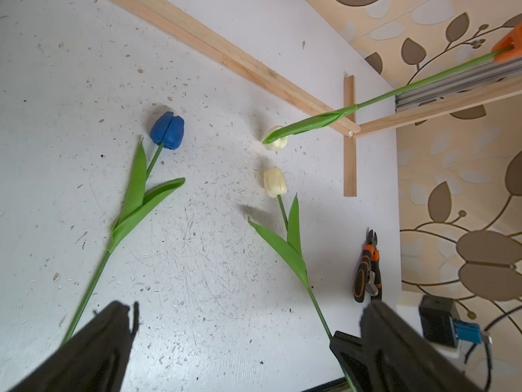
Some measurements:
How wide is the blue tulip near <168, 130>, so I know how far to open the claw (metres)? No need to be exact. Answer in a sentence.
Edge to edge, the blue tulip near <168, 130> spans 0.03 metres.

distance camera the blue tulip near <168, 130>
(Unit: metres) No need to be exact. Answer in a sentence.
The scene depth at the blue tulip near <168, 130> is 0.30 metres.

